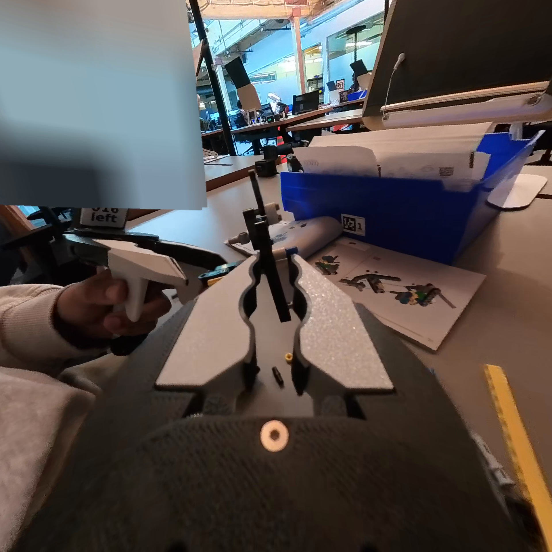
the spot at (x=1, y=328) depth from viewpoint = 8.7 in
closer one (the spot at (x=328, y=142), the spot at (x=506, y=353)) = The spot at (x=506, y=353)
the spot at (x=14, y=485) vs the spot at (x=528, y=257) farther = The spot at (x=528, y=257)
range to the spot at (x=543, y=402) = 6.0 in
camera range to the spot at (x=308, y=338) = 3.1 in
